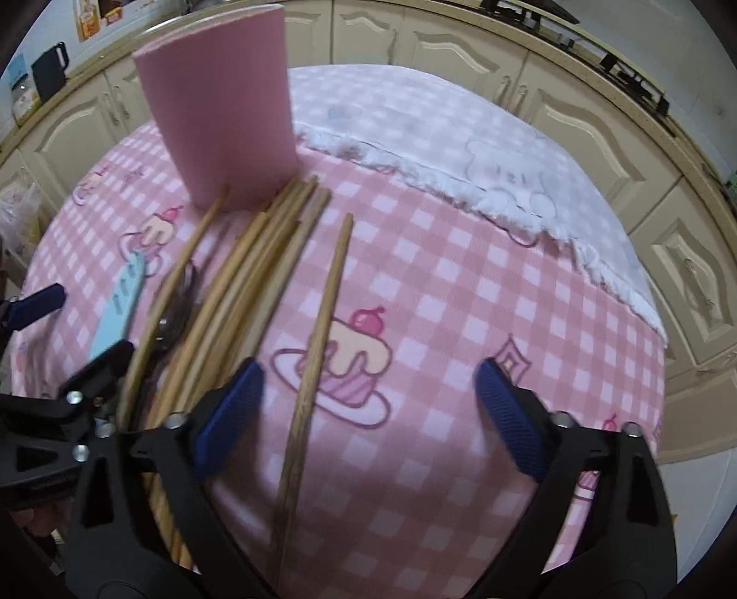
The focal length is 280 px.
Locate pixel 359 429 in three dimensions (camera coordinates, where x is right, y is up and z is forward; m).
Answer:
(-0.005, -0.059, 0.105)

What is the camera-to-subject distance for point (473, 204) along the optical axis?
0.164m

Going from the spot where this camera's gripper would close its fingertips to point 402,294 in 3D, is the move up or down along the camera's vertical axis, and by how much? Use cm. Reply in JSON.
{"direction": "up", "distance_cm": 3.1}

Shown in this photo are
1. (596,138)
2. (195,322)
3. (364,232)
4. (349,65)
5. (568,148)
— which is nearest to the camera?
(195,322)

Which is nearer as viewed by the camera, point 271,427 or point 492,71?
point 271,427

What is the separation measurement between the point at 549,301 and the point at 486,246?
0.049m

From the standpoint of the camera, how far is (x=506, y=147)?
0.675ft

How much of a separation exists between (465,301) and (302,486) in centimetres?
11.4

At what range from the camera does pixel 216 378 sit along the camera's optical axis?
10.5 cm

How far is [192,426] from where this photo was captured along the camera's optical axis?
0.065 metres

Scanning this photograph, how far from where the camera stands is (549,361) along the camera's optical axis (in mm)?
123

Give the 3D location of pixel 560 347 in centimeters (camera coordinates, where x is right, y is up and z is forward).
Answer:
(10.2, -3.4, 12.7)

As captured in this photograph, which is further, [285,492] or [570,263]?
[570,263]

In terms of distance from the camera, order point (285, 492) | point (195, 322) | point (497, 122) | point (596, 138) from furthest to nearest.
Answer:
point (596, 138) > point (497, 122) > point (195, 322) > point (285, 492)

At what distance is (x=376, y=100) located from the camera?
224mm

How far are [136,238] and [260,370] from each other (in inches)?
5.15

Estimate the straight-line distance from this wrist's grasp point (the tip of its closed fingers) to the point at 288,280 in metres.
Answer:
0.056

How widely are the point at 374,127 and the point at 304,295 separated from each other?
0.148 m

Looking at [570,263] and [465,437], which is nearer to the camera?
[465,437]

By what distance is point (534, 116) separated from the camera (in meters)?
0.481

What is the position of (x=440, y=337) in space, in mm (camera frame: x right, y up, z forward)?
(32, -24, 126)

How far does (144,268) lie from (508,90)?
72.4 centimetres

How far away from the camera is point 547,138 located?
0.228 meters

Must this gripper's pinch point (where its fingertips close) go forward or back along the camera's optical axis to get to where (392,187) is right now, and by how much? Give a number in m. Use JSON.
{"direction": "forward", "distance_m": 0.040}

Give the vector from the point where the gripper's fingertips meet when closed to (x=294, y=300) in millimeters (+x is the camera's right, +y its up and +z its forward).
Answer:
(-37, 29, 0)

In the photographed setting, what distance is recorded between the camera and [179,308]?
0.112m

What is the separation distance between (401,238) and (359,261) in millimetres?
27
